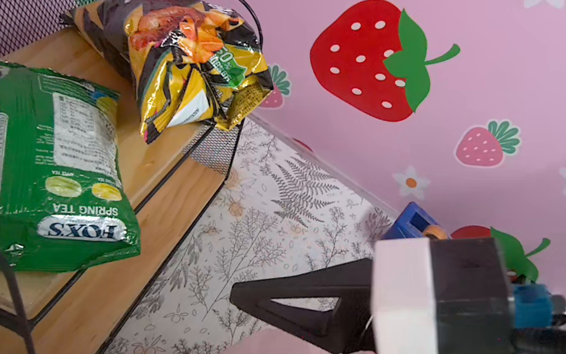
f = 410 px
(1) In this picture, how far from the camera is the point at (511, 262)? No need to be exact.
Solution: 25 inches.
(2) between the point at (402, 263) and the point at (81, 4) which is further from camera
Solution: The point at (81, 4).
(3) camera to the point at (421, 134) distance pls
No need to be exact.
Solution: 23 inches.
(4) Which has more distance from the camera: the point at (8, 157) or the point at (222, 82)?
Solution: The point at (222, 82).
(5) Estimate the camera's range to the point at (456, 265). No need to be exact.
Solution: 5 inches.
